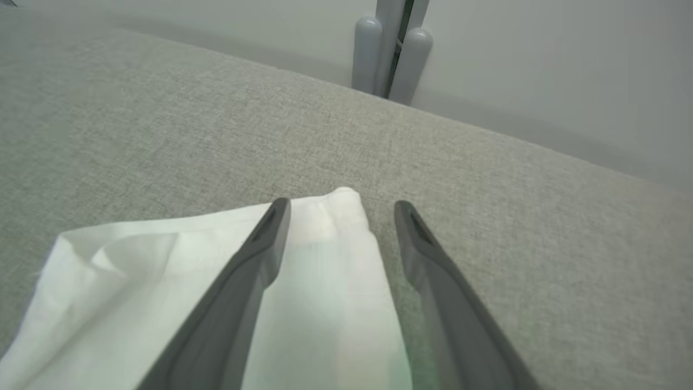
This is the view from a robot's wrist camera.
Operator: How far off is the point at (x=364, y=181) from whoever took this picture? Reply in plain English.
Robot: About 14.8 cm.
Operator: Depth estimate for the point at (x=383, y=136), please. Reply in plain English.
Robot: The depth is 16.8 cm.
Operator: What's the distance between the point at (x=56, y=223) and the point at (x=364, y=181)? Reply in plain English.
Robot: About 14.8 cm apart.
Operator: Guess how far the point at (x=640, y=52) is from the lens. Reply in plain English.
Robot: Its depth is about 25.2 cm.
Operator: How far are the point at (x=640, y=52) and the point at (x=314, y=153) from each other? Reply in plain English.
Robot: The distance is about 35.3 cm.
Operator: How far from the camera would you say the point at (x=52, y=146) is? Reply in plain English.
Robot: Close to 13.5 cm.
Operator: Report the depth value at the point at (x=56, y=223). Reply in plain English.
Robot: Roughly 11.5 cm.
